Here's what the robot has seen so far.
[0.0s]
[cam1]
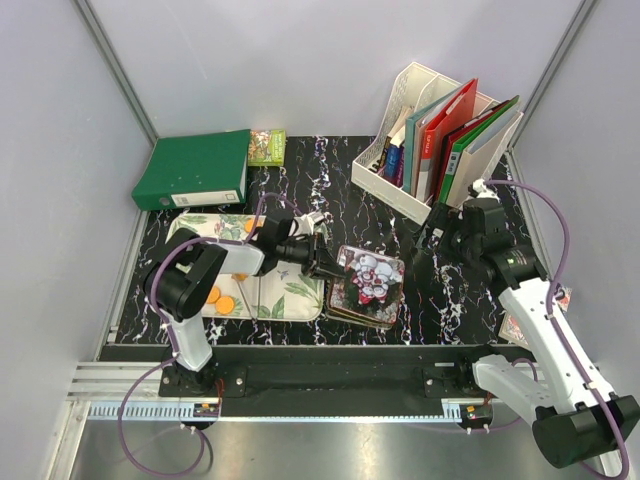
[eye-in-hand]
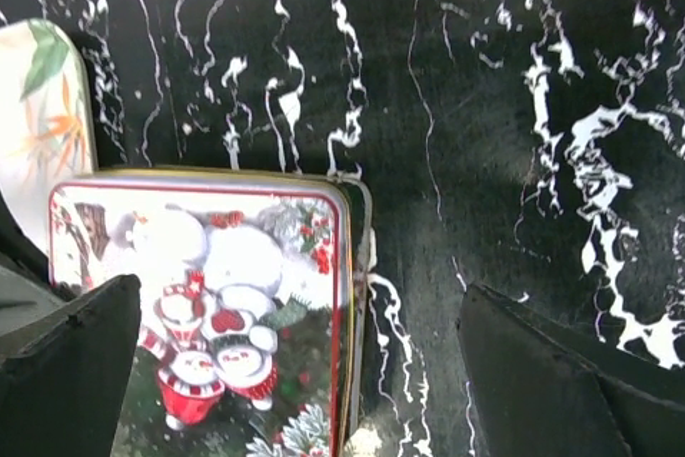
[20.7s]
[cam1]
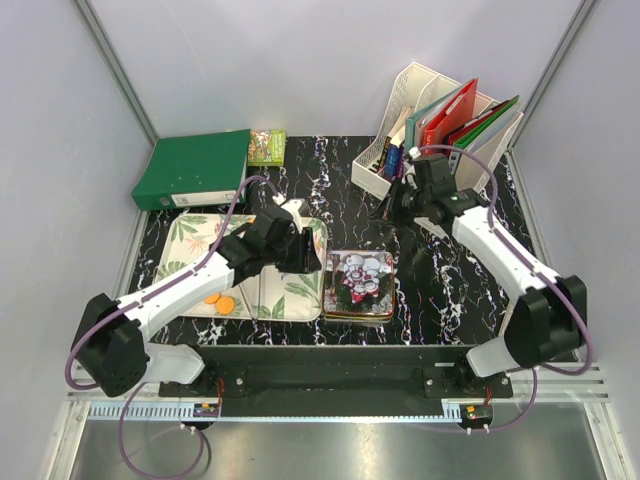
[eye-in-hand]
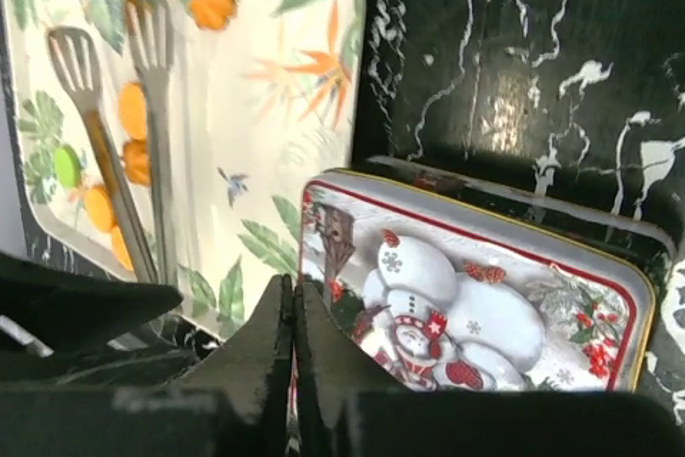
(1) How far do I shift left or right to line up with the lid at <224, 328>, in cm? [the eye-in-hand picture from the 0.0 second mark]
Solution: 4.0 cm to the left
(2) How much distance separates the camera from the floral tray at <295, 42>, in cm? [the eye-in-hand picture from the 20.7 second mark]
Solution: Around 35.4 cm
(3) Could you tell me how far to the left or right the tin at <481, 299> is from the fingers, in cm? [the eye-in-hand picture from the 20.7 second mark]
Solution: 8.2 cm to the right
